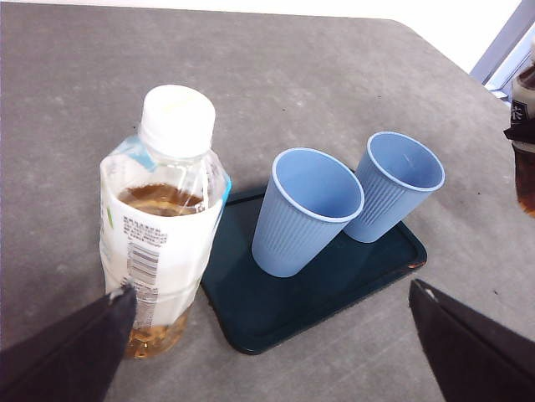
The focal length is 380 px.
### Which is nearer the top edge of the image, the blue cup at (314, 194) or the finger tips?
The blue cup at (314, 194) is nearer the top of the image than the finger tips.

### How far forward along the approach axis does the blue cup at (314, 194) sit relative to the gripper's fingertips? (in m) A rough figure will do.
The approach depth from the fingertips to the blue cup at (314, 194) is about 0.24 m.

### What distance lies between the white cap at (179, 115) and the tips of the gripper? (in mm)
The separation between the fingertips and the white cap at (179, 115) measures 84 mm.

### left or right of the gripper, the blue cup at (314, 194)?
To reach the blue cup at (314, 194), the hand has to go right.

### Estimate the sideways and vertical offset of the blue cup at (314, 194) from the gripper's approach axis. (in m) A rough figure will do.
To line the gripper up with the blue cup at (314, 194) in its own frame, it should move 0.04 m to the right and 0.05 m down.

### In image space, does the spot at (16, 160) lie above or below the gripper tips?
In the 2D image, the spot at (16, 160) is above the gripper tips.

